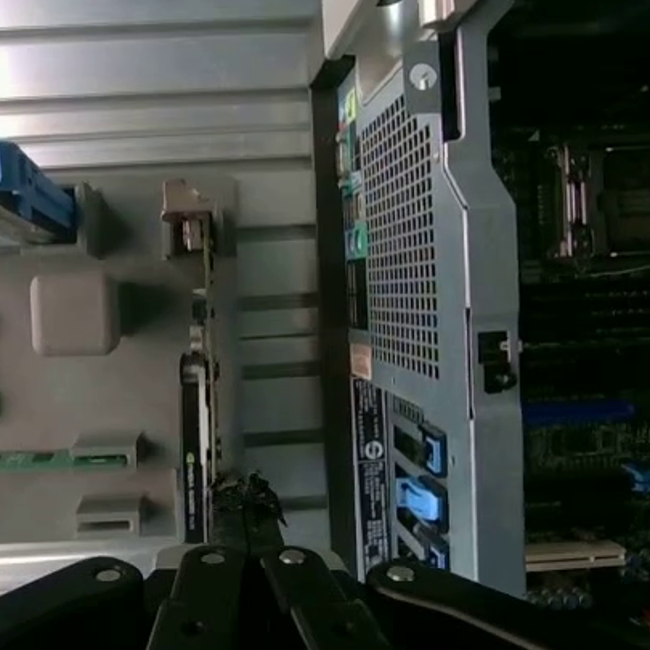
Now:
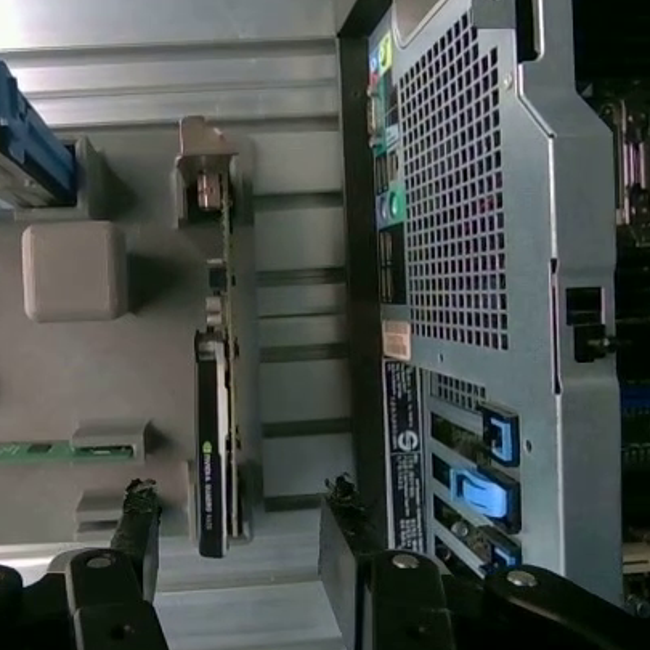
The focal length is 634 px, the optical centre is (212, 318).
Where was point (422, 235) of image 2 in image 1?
[379, 272]
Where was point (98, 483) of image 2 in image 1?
[95, 489]
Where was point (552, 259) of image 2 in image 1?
[467, 308]
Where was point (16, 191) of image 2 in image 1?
[23, 235]
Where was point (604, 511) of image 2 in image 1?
[510, 515]
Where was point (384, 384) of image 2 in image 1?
[352, 399]
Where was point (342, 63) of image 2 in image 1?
[314, 111]
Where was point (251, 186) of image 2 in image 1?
[233, 221]
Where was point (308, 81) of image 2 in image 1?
[285, 125]
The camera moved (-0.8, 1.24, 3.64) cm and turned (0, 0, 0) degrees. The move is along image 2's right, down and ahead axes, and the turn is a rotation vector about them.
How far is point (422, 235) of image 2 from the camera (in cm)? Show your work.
Match in image 1: (379, 272)
Lens distortion: small
Without the rotation = (379, 272) rotated by (0, 0, 0) degrees = (379, 272)
Disparity in x = 379 − 422 = -43 px
Pixels from centre = 379 − 212 = 167 px
Depth = (focal length × move right − pixels from centre × move ahead) / disparity = (634 × (-0.8) − 167 × 3.64) / (-43) = (-507.2 − 607.88) / (-43) = -1115.08 / (-43) = 25.9 cm
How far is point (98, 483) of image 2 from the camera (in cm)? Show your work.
Match in image 1: (95, 489)
Lens distortion: small
Without the rotation = (95, 489) rotated by (0, 0, 0) degrees = (95, 489)
Disparity in y = 489 − 483 = 6 px, too small to triangulate
Depth by eye ≈ 32.5 cm
